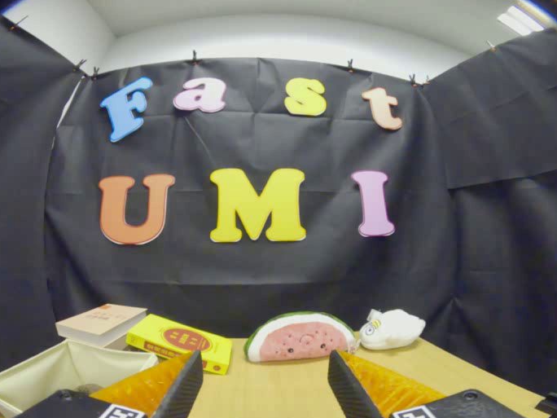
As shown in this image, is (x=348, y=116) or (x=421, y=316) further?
(x=348, y=116)

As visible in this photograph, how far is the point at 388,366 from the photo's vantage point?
490mm

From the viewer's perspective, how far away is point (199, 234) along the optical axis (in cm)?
94.3

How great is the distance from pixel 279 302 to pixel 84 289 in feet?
2.69

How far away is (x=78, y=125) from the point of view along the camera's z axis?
38.31 inches

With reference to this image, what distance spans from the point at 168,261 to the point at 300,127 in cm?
81.5

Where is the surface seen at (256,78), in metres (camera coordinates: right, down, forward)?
(-0.099, -0.722, 1.109)

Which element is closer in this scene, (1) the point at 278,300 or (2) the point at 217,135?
(1) the point at 278,300

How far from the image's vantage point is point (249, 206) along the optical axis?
38.56 inches

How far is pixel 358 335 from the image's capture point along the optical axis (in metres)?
0.69

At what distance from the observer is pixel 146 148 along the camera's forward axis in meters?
1.01

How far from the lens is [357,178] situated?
1.03 m

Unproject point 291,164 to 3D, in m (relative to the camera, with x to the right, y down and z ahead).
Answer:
(0.050, -0.205, 1.033)

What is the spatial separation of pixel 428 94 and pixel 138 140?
4.898 ft

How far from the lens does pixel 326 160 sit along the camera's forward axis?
1.05 m

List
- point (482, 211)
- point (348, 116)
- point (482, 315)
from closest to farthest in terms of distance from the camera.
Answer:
point (482, 315) → point (482, 211) → point (348, 116)

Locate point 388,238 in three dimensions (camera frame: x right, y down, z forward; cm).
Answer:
(44.9, 12.8, 100.5)

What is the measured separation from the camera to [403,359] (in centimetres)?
51.4

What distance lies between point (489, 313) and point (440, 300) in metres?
0.26

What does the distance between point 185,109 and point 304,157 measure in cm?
58.9

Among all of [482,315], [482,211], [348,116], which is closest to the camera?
[482,315]

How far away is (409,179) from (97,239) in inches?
53.13
